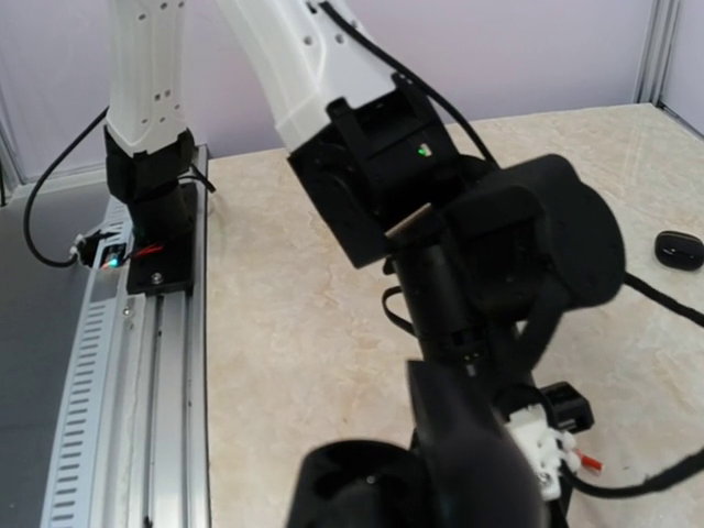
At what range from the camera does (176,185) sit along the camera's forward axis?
23.02 inches

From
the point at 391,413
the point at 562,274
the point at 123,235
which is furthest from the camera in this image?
the point at 123,235

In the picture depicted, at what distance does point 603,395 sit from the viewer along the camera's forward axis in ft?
1.383

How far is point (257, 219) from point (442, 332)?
39.2 cm

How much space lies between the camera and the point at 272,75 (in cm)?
29.9

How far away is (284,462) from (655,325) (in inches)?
13.68

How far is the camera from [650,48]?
0.826 meters

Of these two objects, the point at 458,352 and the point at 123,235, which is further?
the point at 123,235

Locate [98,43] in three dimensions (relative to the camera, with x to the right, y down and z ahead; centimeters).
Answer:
(-32.8, -29.2, 67.8)

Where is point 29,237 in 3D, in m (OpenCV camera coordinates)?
(-0.370, -0.032, 0.603)

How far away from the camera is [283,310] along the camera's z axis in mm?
524

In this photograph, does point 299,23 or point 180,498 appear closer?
point 299,23

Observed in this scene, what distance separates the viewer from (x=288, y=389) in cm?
45.2

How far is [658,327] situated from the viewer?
47.0 centimetres

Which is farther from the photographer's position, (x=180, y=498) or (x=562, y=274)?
(x=180, y=498)

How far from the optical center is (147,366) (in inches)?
18.74

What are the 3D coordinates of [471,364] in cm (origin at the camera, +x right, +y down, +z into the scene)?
(6.6, 5.3, 28.9)

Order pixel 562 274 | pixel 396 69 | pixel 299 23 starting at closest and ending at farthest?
1. pixel 562 274
2. pixel 299 23
3. pixel 396 69

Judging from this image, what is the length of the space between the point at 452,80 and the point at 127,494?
705 millimetres

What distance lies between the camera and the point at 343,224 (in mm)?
301

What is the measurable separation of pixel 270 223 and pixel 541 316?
435 millimetres

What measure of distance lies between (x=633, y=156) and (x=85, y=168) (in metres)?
0.772

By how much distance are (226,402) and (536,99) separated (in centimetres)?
69.7
